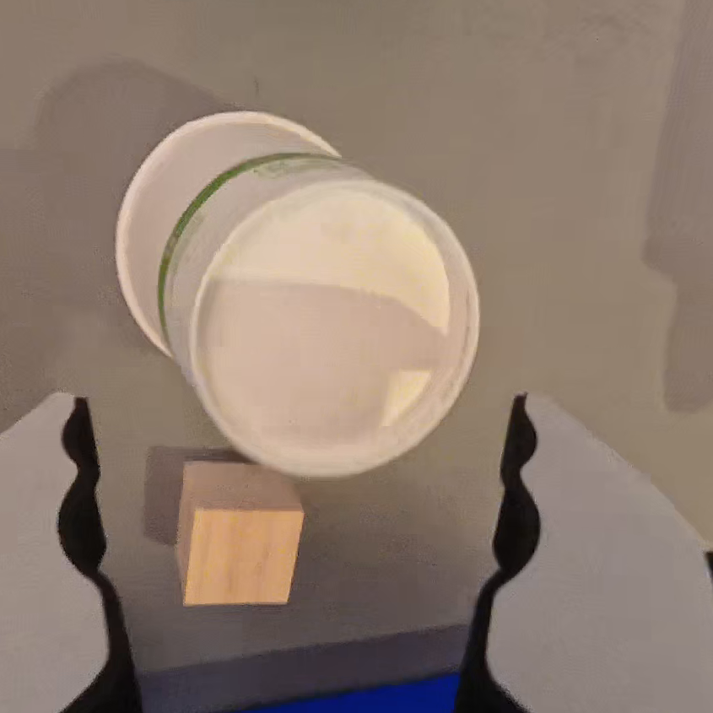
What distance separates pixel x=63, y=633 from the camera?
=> 2.7 in
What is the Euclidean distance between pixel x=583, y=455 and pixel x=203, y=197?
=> 4.0 in
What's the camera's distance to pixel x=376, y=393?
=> 5.9 in
